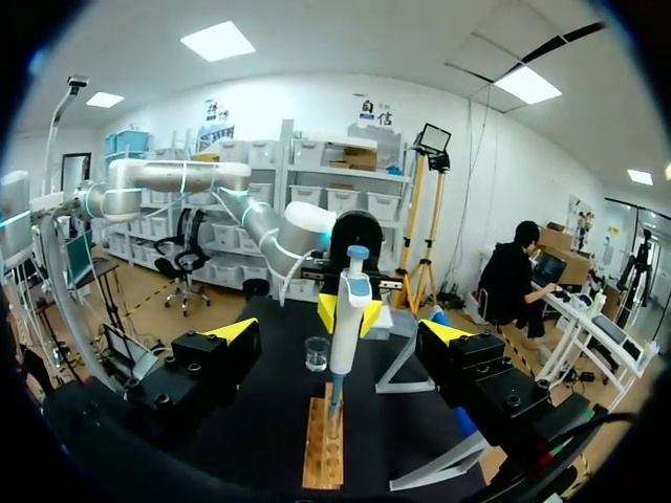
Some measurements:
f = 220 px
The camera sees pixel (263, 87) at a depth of 2.08 m.
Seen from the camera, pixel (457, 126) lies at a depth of 2.11 m.
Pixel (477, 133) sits 2.12 m from the camera.
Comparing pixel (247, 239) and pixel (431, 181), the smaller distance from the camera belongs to pixel (247, 239).
